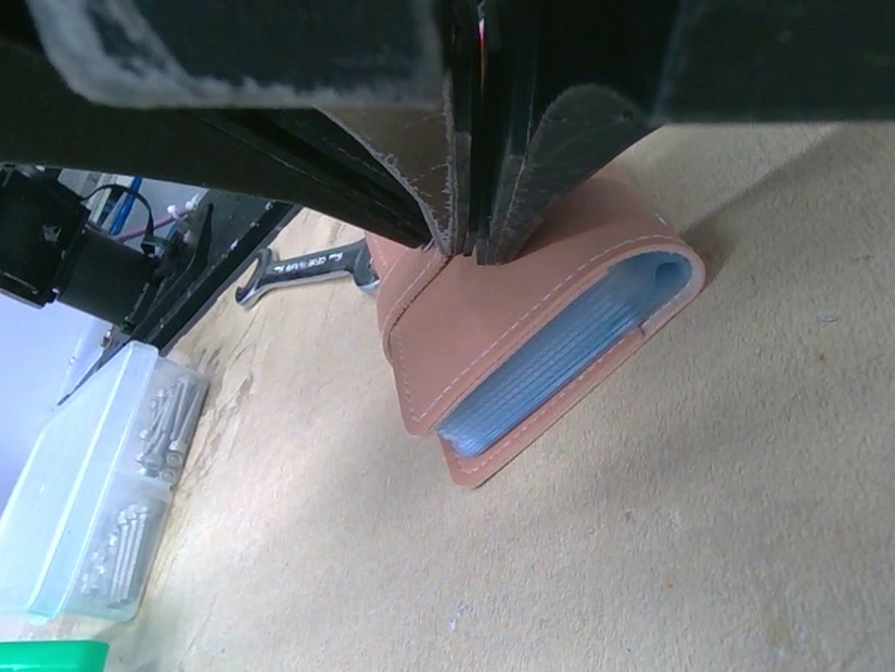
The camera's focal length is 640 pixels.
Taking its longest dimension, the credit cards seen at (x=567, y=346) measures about 0.068 metres.
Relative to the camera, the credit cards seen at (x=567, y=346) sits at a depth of 0.140 metres.
